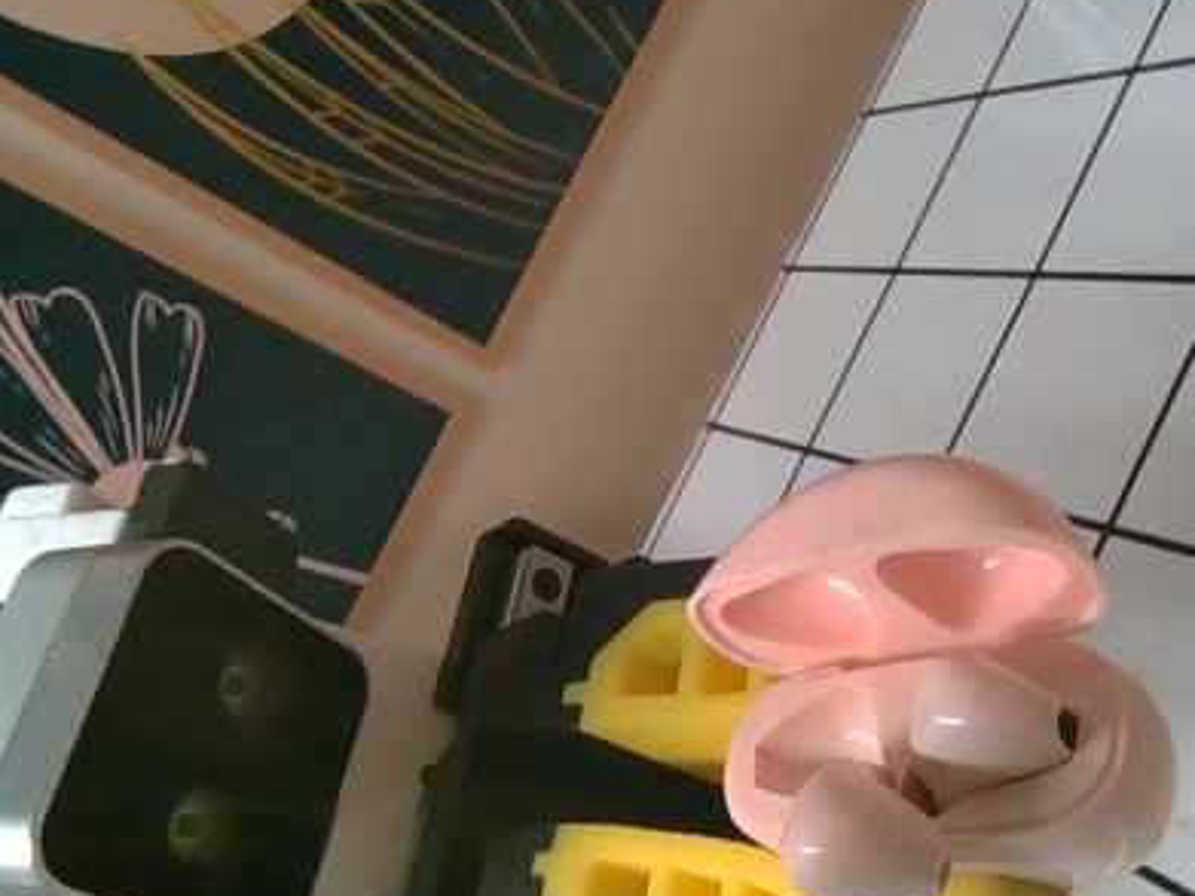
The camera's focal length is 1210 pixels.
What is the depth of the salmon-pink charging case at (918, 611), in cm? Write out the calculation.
Physical span: about 4.3 cm
Opposite edges: (889, 458), (968, 870)
Span in the image = sqrt((968 - 889)^2 + (870 - 458)^2) = 420 px
Distance from the camera = focal length * physical span / span in the image = 1210 * 4.3 / 420 = 12.4 cm
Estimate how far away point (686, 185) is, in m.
0.735
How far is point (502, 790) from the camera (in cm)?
17.9
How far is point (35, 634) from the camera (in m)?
0.142
